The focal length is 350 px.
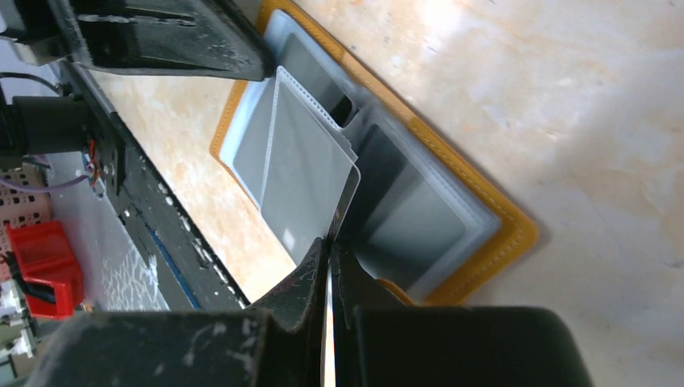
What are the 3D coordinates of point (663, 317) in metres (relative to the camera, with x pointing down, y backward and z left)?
(0.033, -0.093, -0.087)

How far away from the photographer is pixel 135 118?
330mm

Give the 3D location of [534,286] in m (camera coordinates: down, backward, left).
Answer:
(0.030, -0.114, -0.063)

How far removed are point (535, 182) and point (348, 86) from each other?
0.257 feet

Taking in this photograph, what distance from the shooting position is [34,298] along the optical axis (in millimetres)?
621

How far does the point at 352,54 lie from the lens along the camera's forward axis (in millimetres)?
143

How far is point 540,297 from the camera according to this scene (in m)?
0.113

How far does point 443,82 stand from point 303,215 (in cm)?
8.1

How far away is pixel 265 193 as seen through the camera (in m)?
0.181

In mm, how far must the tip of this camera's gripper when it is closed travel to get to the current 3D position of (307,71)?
77

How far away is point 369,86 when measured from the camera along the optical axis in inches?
5.43

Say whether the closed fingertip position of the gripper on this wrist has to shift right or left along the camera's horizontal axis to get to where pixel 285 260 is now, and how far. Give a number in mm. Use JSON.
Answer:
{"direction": "left", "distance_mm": 30}

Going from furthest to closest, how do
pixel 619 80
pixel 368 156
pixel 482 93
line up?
pixel 368 156 → pixel 482 93 → pixel 619 80

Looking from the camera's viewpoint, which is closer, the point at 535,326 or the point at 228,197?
the point at 535,326

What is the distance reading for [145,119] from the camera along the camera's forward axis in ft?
1.022

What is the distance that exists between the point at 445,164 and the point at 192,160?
0.206 m

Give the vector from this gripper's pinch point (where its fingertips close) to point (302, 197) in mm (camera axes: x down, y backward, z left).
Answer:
(-20, -9, 14)

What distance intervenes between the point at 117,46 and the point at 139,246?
27.4 cm

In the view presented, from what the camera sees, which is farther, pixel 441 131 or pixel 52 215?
pixel 52 215

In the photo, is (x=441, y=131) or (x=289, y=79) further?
(x=289, y=79)

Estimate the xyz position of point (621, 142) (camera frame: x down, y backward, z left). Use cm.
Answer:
(-1.4, -9.1, -7.4)

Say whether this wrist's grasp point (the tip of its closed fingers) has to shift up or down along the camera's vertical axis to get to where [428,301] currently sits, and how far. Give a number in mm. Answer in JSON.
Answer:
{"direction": "down", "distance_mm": 22}

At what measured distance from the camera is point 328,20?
14.9 cm

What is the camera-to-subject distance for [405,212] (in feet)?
0.445

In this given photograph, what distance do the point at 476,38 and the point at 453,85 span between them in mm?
16

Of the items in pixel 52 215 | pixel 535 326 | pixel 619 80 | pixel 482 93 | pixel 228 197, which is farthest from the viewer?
pixel 52 215

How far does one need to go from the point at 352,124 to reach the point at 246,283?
0.155 metres
